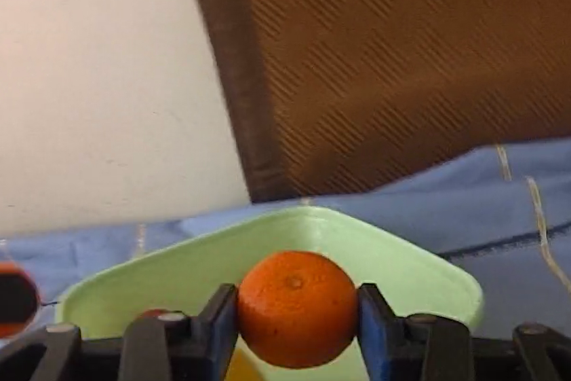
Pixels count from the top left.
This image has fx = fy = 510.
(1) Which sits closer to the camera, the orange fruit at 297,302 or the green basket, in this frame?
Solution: orange fruit
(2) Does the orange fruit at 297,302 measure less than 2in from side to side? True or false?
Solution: True
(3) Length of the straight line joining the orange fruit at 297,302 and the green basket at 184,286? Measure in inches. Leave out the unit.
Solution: 7.8
